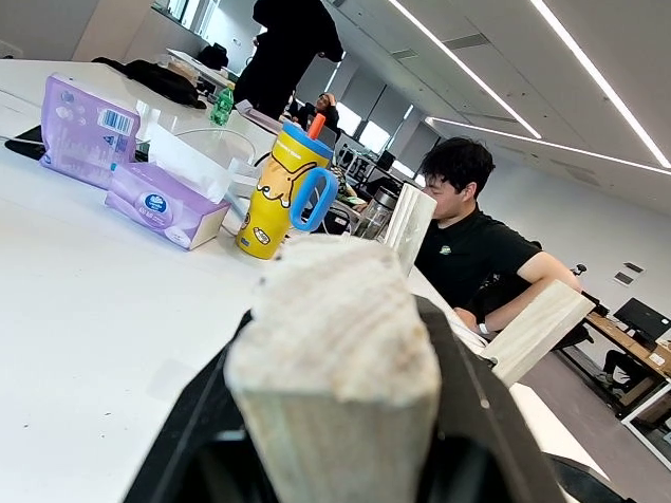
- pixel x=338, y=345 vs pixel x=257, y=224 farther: Pixel x=257, y=224
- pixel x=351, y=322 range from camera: 6 centimeters
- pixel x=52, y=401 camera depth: 20 centimeters
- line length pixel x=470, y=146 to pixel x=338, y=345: 103 centimeters
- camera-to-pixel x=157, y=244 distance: 41 centimeters
